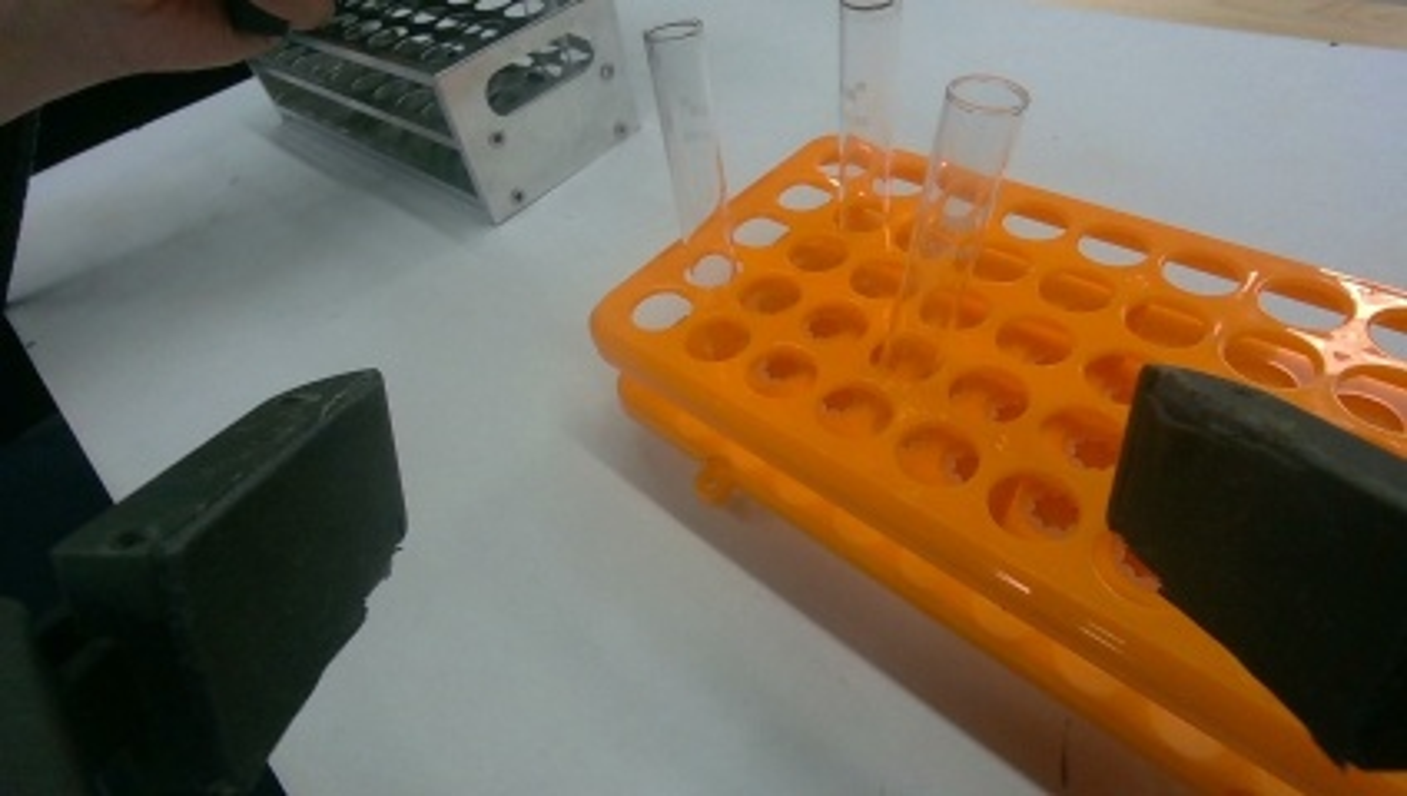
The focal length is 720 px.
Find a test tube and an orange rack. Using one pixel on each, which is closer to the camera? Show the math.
Test tube: pixel (983, 101), depth ≈ 13.0 cm
Orange rack: pixel (934, 462), depth ≈ 16.4 cm
Depths: 13.0 < 16.4
Answer: test tube
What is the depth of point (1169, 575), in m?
0.079
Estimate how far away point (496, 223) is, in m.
0.345
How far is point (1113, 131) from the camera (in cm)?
31.7
